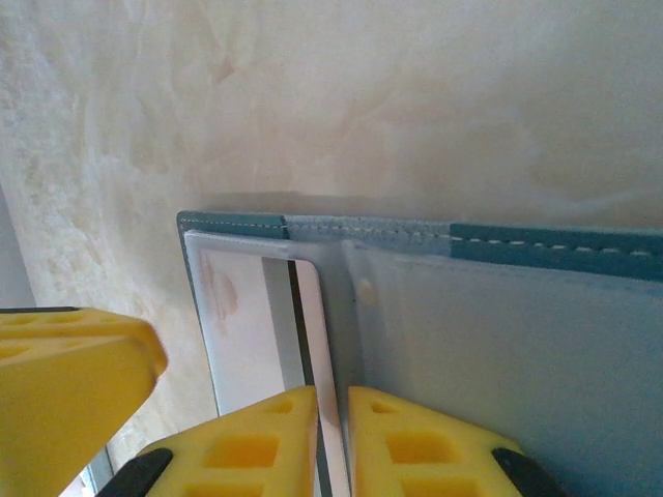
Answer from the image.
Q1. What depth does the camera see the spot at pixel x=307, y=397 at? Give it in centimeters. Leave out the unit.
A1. 8.3

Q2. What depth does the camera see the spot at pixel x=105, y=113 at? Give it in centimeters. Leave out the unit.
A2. 17.9

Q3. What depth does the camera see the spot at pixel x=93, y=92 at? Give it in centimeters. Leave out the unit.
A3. 18.3

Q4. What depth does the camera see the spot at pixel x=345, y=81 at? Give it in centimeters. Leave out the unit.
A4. 8.2

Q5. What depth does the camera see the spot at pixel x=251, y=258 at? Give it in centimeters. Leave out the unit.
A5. 10.8

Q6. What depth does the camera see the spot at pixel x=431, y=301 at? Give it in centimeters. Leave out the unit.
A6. 7.5

